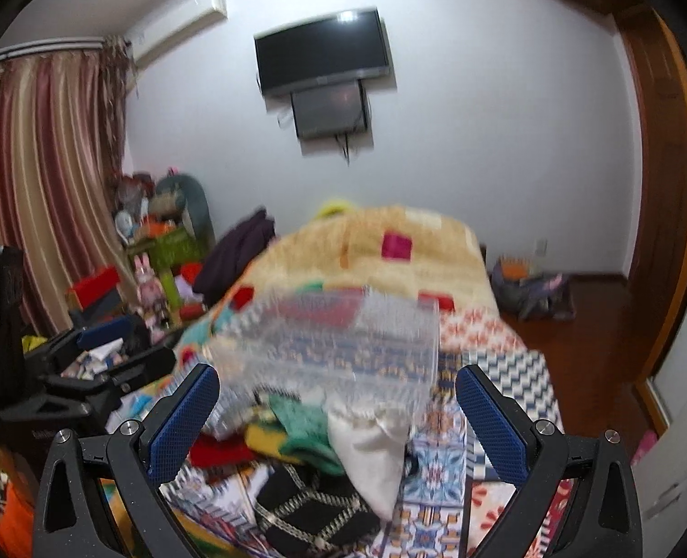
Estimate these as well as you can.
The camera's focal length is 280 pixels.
From the camera, how far is point 377,327 in mm?
=> 488
Locate any bag with one point.
=> 531,289
In this picture, how far from the camera is the white pouch in mm?
=> 183
